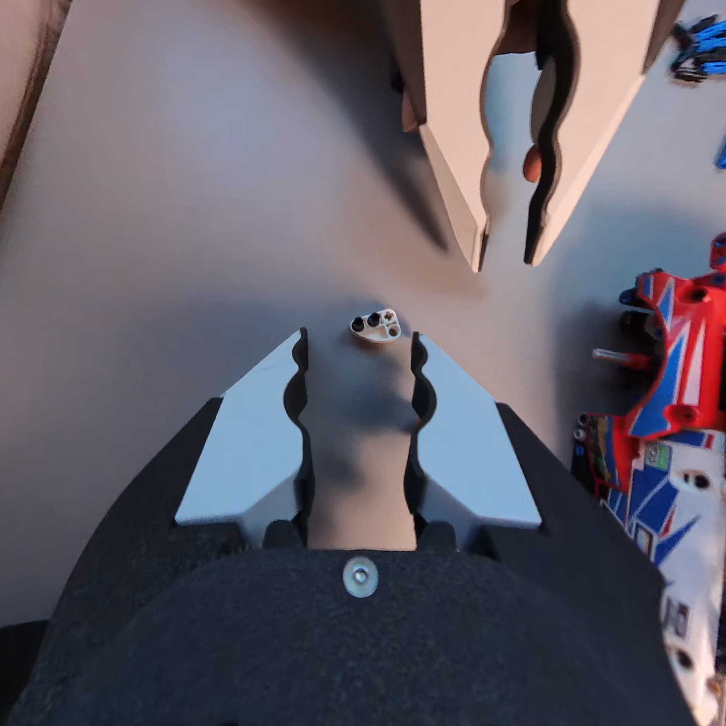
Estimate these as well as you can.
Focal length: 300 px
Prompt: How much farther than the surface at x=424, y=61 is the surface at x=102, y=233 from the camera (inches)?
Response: 2 in

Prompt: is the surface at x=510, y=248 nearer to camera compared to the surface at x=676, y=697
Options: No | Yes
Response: No

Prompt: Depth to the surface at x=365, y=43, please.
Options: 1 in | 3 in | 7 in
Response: 7 in

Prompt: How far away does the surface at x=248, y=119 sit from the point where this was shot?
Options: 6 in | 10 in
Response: 6 in

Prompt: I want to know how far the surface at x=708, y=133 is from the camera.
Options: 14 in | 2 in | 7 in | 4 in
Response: 7 in

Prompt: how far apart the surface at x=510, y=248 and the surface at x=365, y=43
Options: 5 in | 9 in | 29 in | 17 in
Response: 5 in

